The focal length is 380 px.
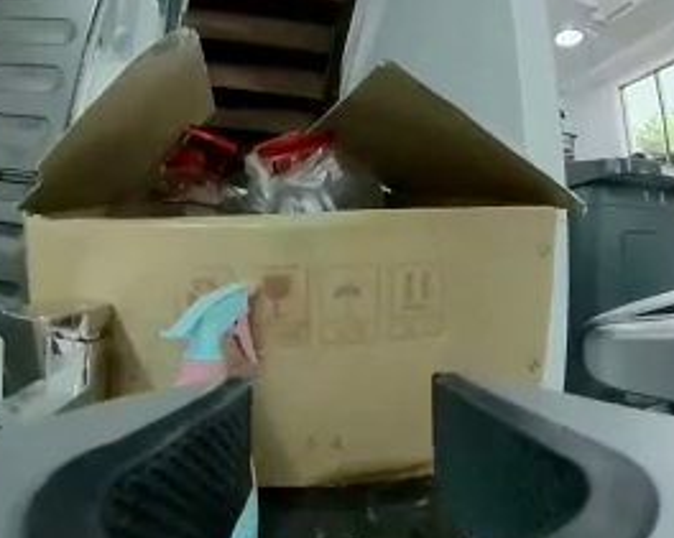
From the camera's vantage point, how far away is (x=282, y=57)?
1774 millimetres

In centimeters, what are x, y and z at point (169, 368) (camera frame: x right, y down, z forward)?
(-14.5, 9.0, 32.5)

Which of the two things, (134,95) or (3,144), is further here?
(3,144)

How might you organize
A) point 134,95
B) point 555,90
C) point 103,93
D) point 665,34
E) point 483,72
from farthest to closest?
point 665,34
point 483,72
point 555,90
point 134,95
point 103,93

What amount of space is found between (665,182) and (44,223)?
1223 millimetres

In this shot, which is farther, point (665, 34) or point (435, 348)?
point (665, 34)

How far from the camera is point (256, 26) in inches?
61.67

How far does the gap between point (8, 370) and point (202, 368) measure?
169 millimetres

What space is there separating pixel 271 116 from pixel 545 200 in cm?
189.7

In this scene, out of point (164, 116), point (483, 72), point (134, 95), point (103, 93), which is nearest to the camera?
point (103, 93)

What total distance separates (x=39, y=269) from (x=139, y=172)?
0.969 feet

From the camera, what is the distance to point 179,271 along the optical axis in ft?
1.021

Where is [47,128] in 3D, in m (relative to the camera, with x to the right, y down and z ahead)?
(-0.477, -0.212, 0.513)

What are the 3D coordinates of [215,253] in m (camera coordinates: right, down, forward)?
(-0.100, -0.011, 0.312)

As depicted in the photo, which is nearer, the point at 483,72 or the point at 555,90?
the point at 555,90

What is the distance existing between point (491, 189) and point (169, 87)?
1.334 ft

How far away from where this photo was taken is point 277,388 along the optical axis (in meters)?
0.340

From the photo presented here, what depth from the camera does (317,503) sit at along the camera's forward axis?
13.28 inches

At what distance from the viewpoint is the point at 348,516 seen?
32.0 centimetres

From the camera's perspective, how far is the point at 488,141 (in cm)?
33.4

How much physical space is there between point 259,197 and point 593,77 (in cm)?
885.4

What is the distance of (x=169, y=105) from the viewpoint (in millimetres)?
444

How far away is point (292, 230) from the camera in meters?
0.317
